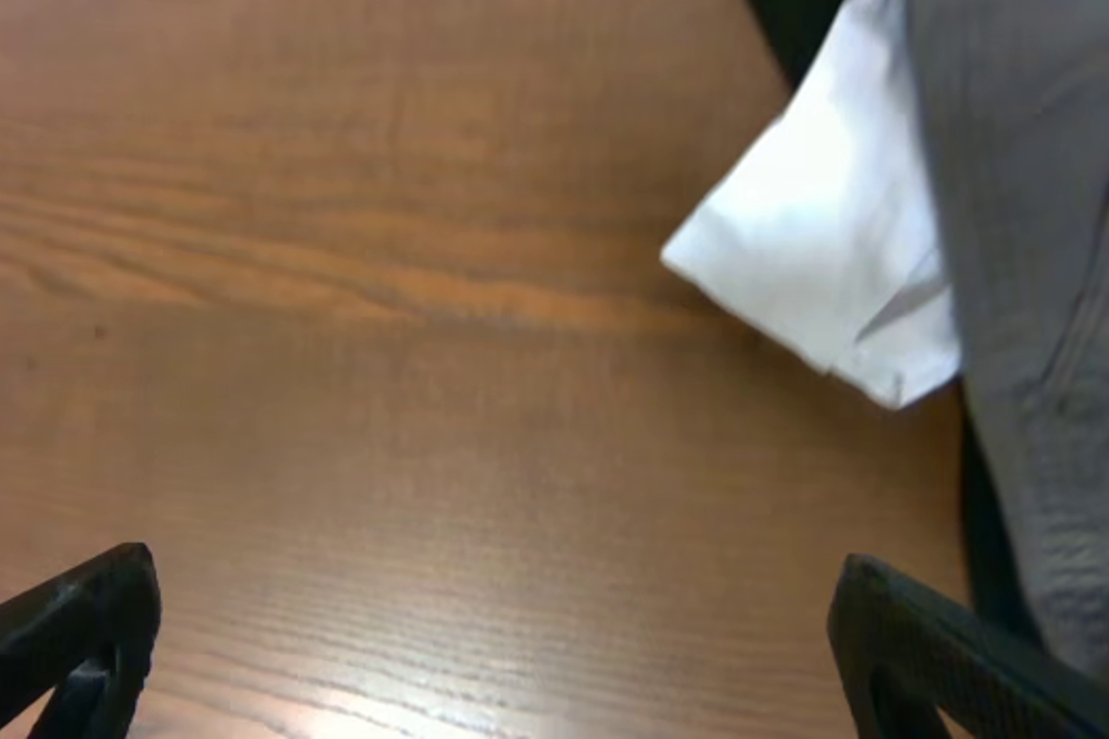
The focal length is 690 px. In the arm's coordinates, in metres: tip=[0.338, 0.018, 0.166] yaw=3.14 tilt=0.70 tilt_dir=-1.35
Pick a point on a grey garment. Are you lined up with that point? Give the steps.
Grey garment: pixel (1072, 296)
Going straight down, the gripper lands at: (580, 558)
Gap right in the picture ≈ 0.159 m
Gap up in the picture ≈ 0.082 m
Picture right, in the arm's axes = (cos(yaw), sin(yaw)) = (cos(3.14), sin(3.14)) = (-1.000, 0.002)
Picture up, in the arm's axes = (-sin(yaw), cos(yaw)) = (-0.002, -1.000)
Move = gap right × picture right + gap up × picture up = 0.159 × (-1.000, 0.002) + 0.082 × (-0.002, -1.000) = (-0.159, -0.082) m
New position = tip + move = (0.338, 0.018) + (-0.159, -0.082) = (0.179, -0.064) m
Distance to move = √((-0.159)² + (-0.082)²) = 0.179 m
Lined up (within 0.02 m)? 0.179 ≥ 0.02, so no
